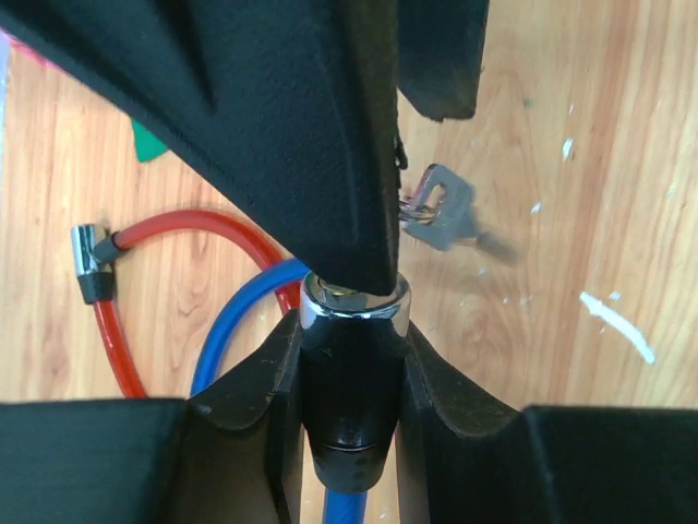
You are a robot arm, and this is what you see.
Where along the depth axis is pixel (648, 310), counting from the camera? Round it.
roughly 17 centimetres
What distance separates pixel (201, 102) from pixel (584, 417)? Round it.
roughly 5 centimetres
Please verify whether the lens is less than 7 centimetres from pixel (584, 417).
yes
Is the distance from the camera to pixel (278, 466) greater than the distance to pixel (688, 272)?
no
